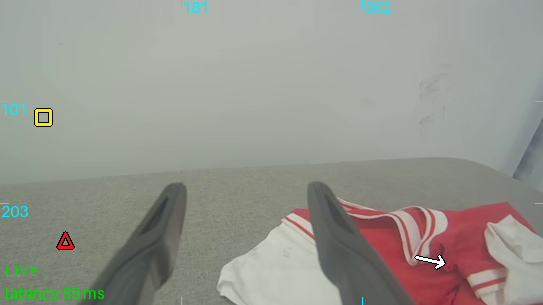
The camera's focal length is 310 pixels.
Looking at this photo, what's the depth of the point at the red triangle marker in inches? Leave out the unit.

11

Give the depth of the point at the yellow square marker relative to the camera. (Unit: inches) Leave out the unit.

21

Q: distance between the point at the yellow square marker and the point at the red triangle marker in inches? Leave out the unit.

14

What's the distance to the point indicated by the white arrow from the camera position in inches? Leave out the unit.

10

